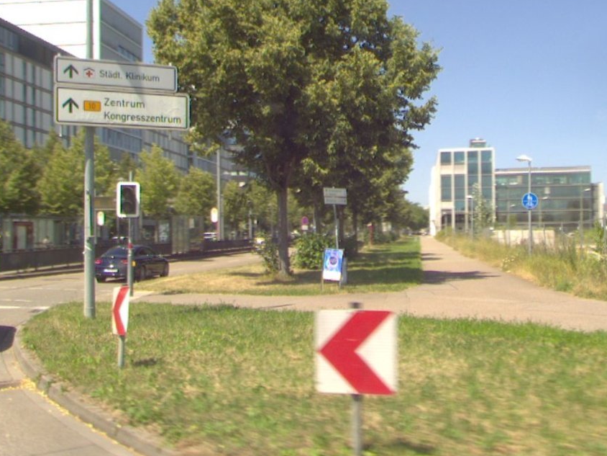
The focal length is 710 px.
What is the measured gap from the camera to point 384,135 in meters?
22.3

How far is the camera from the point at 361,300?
1843 centimetres

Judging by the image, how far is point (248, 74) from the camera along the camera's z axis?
21.7 meters

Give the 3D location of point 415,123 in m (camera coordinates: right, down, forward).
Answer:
(3.78, -3.36, 23.48)

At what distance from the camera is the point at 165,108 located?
14.3 metres

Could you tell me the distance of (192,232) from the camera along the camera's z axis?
50.6 m

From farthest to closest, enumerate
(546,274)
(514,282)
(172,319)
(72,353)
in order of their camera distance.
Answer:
1. (514,282)
2. (546,274)
3. (172,319)
4. (72,353)

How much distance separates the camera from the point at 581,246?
24.5 m

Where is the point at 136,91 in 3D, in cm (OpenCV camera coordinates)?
(-329, -261, 1414)

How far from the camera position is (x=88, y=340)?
973 cm

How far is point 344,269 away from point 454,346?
11.2 m

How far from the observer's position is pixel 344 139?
22862mm

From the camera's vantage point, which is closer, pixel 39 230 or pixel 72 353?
pixel 72 353

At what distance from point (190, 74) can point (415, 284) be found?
31.0 feet

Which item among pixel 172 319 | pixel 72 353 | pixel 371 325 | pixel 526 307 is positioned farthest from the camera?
pixel 526 307

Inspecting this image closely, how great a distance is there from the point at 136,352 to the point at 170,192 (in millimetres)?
39437

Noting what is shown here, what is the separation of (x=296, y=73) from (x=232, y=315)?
31.9 ft

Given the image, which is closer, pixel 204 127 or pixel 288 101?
pixel 288 101

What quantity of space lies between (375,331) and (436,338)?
119cm

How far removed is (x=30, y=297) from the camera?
20.4m

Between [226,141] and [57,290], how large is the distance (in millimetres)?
7657

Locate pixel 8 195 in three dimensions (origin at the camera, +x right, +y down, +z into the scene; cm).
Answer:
(-2001, -215, 4907)

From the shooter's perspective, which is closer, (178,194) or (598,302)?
(598,302)
